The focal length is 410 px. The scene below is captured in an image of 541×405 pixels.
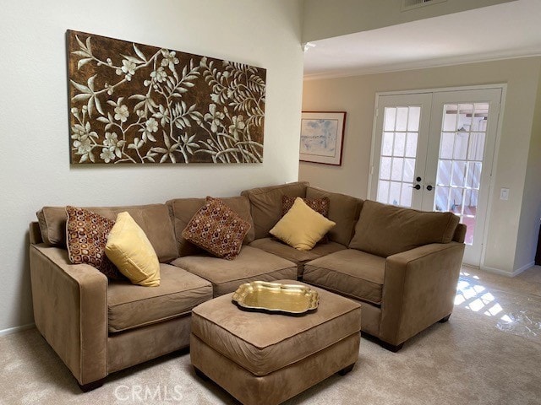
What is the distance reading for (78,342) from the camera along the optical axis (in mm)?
2066

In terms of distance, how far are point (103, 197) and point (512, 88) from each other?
159 inches

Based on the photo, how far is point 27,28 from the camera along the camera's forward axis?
256cm

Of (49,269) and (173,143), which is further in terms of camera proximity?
(173,143)

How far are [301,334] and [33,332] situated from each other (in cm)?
189

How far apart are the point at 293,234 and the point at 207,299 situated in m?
1.16

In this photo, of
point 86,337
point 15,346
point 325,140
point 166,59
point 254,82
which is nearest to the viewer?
point 86,337

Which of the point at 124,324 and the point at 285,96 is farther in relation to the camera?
the point at 285,96

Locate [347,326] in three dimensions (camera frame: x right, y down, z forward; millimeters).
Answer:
(430, 693, 2291)

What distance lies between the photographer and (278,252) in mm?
3330

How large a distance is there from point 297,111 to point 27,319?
3.05m

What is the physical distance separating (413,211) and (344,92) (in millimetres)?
2921

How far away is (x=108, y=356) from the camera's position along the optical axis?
7.09 feet

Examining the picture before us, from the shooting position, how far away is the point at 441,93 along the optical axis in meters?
4.69

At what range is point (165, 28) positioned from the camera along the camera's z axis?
318 centimetres

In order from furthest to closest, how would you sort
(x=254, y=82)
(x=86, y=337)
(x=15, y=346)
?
(x=254, y=82)
(x=15, y=346)
(x=86, y=337)

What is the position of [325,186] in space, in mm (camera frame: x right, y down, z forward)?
(809, -232, 6113)

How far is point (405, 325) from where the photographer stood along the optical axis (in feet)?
8.83

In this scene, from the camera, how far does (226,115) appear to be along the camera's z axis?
3.66m

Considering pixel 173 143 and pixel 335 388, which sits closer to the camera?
pixel 335 388

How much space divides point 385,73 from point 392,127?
0.69 meters

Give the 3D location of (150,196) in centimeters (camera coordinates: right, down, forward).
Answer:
(-96, -5, 331)

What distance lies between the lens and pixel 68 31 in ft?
8.82
